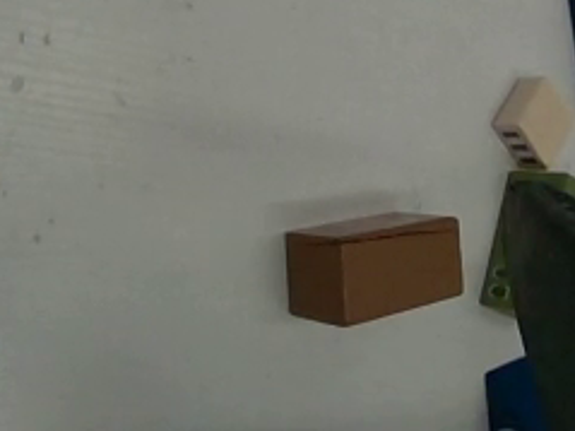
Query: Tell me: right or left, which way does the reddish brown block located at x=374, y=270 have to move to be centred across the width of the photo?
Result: Left
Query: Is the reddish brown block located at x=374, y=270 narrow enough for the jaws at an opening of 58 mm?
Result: Yes
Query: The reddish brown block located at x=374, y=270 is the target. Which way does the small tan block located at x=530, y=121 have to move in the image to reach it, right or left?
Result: Left
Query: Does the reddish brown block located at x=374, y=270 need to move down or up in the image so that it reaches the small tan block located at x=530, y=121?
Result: Up
